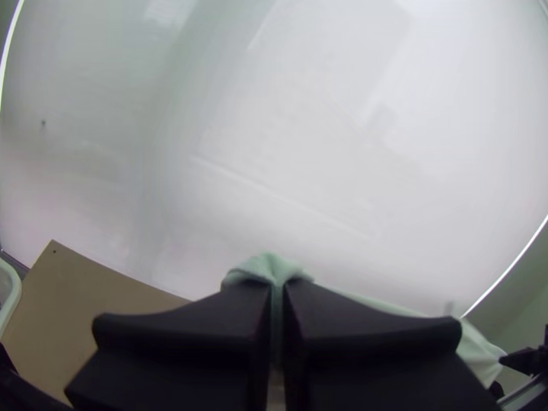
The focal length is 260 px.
Which one is more in the foreground, the point at (216, 150) or the point at (332, 71)? Reply in plain English.
Answer:
Should be the point at (332, 71).
Which one is more in the foreground, the point at (389, 208) or the point at (83, 258)? Reply in plain English.
Answer:
Should be the point at (83, 258).
What distance separates the point at (125, 301) from the camera? Reply in plain English.
Answer:
412 millimetres, roughly.
